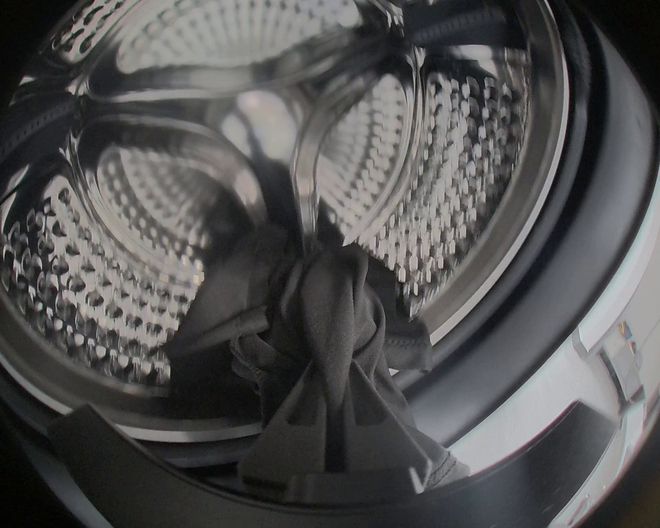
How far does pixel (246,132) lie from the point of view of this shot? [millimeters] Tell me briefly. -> It's 146 millimeters away.
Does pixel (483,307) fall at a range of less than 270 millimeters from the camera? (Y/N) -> Y
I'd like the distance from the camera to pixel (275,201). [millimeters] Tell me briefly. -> About 209 millimeters from the camera.
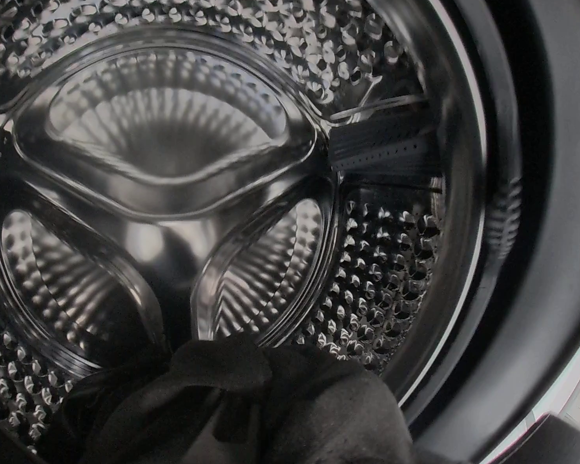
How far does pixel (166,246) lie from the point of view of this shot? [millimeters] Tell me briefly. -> It's 185 millimeters away.
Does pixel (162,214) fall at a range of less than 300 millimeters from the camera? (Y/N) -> Y
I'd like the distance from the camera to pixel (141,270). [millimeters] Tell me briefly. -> About 173 millimeters from the camera.
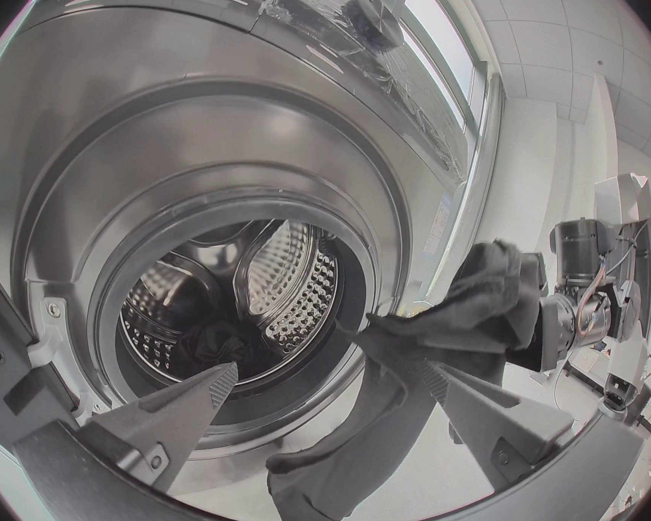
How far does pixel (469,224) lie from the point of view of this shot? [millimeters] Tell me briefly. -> It's 1721 millimeters away.
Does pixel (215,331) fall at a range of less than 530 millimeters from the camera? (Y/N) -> Y
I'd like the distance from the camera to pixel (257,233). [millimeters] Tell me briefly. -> About 427 millimeters from the camera.
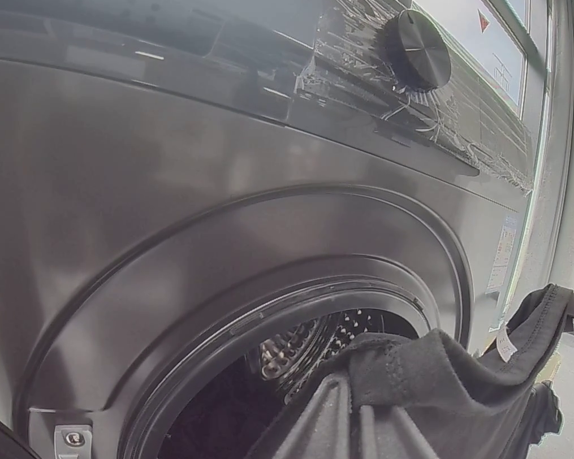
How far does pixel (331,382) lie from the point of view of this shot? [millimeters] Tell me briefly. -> It's 64 millimeters away.
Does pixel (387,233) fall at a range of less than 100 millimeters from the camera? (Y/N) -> N
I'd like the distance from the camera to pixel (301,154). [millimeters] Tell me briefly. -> About 155 millimeters from the camera.
